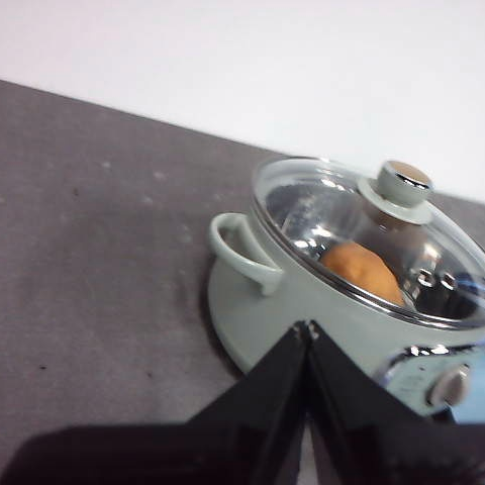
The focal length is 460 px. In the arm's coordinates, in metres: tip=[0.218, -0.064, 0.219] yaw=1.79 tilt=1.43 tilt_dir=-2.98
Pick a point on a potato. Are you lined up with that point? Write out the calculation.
Potato: at (359, 269)
Where the gripper would land if lowered straight down: below the picture
Gap right in the picture ≈ 0.090 m
Gap up in the picture ≈ 0.236 m
Picture right, in the arm's axes = (cos(yaw), sin(yaw)) = (cos(1.79), sin(1.79)) = (-0.217, 0.976)
Picture up, in the arm's axes = (-sin(yaw), cos(yaw)) = (-0.976, -0.217)
Move = gap right × picture right + gap up × picture up = 0.090 × (-0.217, 0.976) + 0.236 × (-0.976, -0.217) = (-0.250, 0.037) m
Target = tip + move = (0.218, -0.064) + (-0.250, 0.037) = (-0.032, -0.027) m
Length of the move = √((-0.250)² + 0.037²) = 0.253 m
Lined up (within 0.02 m)? 0.253 ≥ 0.02, so no
